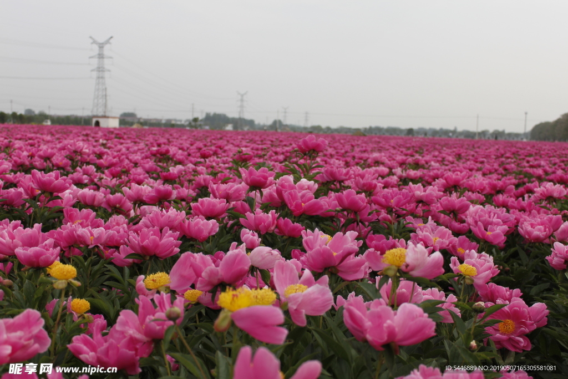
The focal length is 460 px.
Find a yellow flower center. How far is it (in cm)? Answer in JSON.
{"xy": [236, 299], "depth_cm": 53.9}
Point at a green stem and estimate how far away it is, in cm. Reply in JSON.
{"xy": [56, 323], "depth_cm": 64.7}
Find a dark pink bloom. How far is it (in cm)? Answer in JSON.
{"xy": [258, 177], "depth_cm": 140.3}
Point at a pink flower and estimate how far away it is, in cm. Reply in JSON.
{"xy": [386, 323], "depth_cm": 56.2}
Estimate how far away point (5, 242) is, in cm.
89.9
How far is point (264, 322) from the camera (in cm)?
50.6
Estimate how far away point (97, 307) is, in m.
0.908
